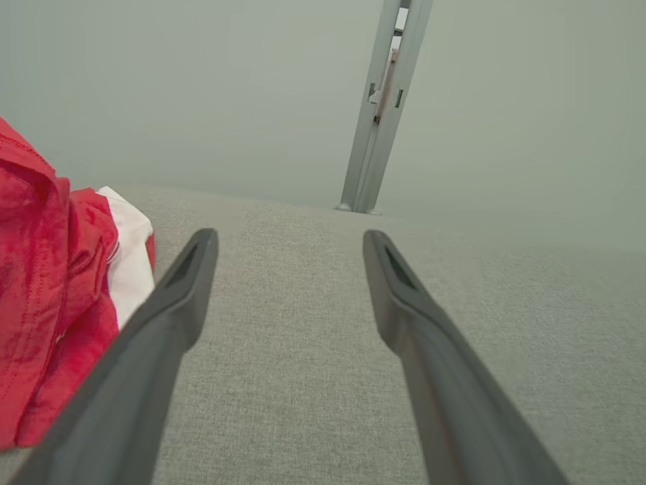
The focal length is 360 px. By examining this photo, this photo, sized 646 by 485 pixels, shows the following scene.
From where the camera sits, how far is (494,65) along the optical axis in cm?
70.2

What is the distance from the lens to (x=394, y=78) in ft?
2.30

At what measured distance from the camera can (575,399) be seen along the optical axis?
28.5 cm

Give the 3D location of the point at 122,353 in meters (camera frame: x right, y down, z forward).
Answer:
(-0.037, 0.021, 0.064)

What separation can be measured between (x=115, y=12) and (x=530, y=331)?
787 millimetres

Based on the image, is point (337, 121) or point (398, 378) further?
point (337, 121)

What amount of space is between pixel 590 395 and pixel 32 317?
381mm

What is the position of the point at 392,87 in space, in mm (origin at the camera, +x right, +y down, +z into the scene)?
(134, -301, 709)

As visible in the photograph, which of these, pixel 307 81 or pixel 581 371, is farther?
pixel 307 81

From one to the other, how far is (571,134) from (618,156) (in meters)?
0.13

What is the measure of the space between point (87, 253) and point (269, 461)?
0.17 meters

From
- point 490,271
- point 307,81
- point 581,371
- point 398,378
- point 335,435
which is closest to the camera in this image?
point 335,435

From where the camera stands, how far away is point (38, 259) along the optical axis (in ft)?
0.64

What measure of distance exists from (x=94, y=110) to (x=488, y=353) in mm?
791

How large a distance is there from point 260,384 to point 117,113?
0.69 m

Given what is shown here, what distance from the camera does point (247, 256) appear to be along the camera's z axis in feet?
1.16

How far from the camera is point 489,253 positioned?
45.8cm

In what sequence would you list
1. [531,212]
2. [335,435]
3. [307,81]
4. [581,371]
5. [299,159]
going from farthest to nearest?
[531,212], [299,159], [307,81], [581,371], [335,435]

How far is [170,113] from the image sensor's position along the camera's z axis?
0.70m

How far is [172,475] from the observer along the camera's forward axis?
0.614 ft

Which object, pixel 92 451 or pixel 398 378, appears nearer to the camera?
pixel 92 451

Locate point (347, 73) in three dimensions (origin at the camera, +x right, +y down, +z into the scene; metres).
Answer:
(0.047, -0.329, 0.695)

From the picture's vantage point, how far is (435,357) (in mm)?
72
